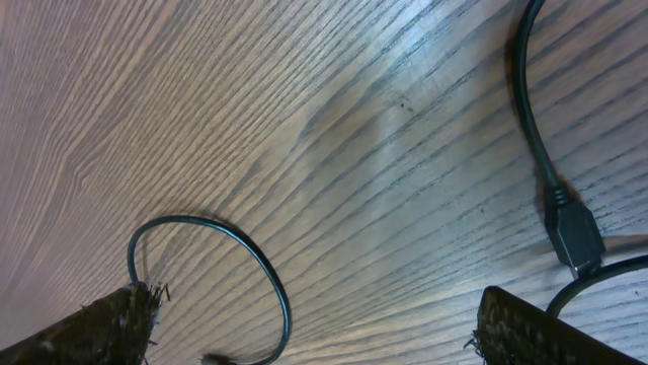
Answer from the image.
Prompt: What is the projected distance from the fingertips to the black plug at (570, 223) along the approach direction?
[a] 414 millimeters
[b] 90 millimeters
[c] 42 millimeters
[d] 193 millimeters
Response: [c]

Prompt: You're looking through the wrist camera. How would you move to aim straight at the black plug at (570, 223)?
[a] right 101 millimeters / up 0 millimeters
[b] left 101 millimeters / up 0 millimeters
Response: [a]

